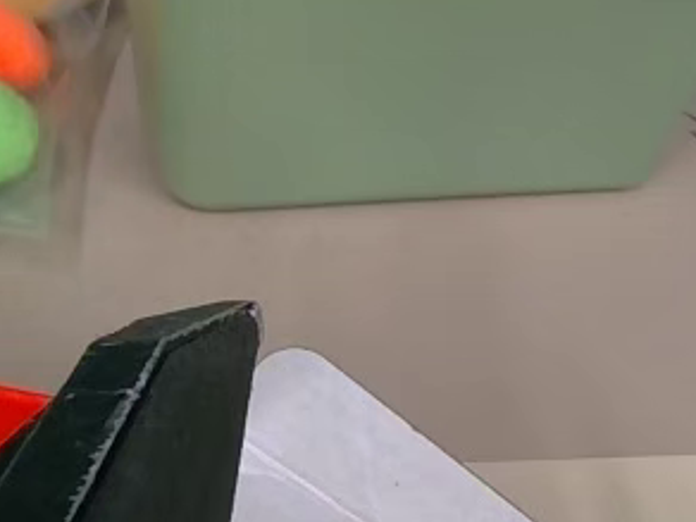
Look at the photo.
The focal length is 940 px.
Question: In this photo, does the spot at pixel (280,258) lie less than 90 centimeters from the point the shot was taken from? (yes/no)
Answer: yes

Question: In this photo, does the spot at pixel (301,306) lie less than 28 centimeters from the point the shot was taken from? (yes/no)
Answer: no

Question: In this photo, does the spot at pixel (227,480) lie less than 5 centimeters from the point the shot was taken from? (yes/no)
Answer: no

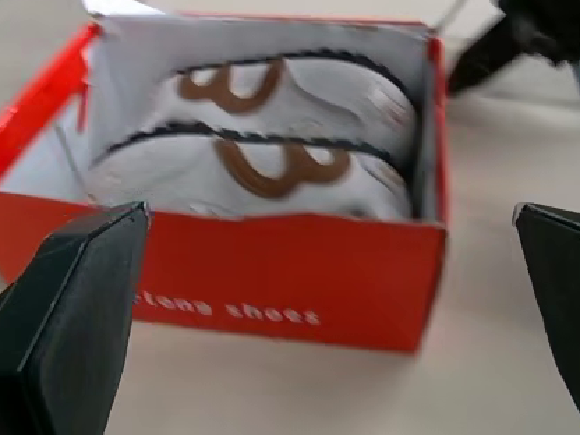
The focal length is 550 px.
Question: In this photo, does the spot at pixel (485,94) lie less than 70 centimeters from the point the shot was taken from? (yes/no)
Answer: yes

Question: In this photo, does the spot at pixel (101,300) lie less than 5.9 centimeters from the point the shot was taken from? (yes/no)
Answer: no

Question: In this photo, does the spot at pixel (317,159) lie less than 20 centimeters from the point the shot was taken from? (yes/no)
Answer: no

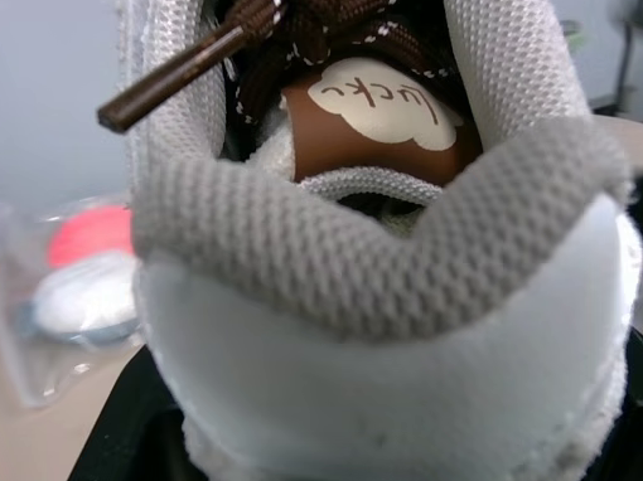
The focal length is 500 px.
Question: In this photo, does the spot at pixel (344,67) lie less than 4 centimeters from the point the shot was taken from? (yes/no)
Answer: no

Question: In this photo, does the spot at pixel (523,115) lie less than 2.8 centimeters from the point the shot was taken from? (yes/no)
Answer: no

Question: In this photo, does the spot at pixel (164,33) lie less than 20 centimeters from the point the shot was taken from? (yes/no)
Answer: yes

